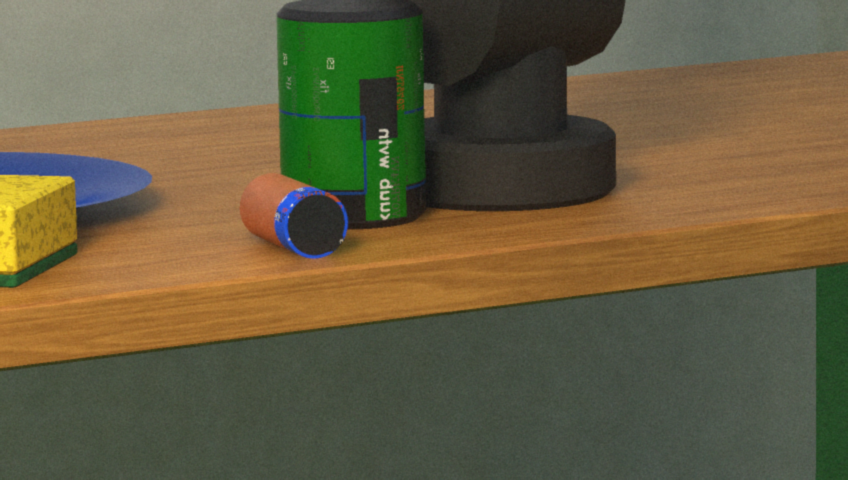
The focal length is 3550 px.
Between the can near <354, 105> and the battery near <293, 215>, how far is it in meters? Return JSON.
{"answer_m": 0.09}
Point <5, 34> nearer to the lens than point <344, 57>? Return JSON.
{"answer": false}
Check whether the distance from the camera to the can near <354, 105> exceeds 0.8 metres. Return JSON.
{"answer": true}
